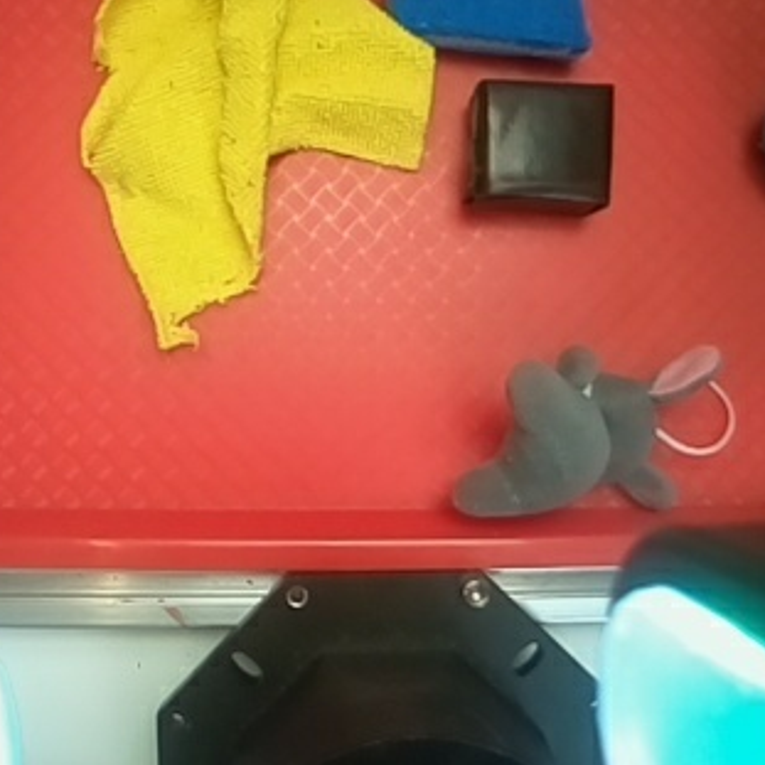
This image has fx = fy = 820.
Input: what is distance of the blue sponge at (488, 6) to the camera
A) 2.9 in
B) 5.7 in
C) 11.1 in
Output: C) 11.1 in
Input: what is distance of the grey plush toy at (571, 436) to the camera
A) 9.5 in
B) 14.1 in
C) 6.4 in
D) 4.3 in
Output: A) 9.5 in
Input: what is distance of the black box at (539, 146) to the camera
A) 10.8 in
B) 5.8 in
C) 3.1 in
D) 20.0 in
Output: A) 10.8 in
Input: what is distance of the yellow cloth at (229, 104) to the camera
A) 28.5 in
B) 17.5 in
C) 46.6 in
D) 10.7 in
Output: D) 10.7 in
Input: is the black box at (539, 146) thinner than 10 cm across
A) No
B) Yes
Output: B) Yes
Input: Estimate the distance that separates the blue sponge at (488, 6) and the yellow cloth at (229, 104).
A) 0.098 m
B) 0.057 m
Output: A) 0.098 m
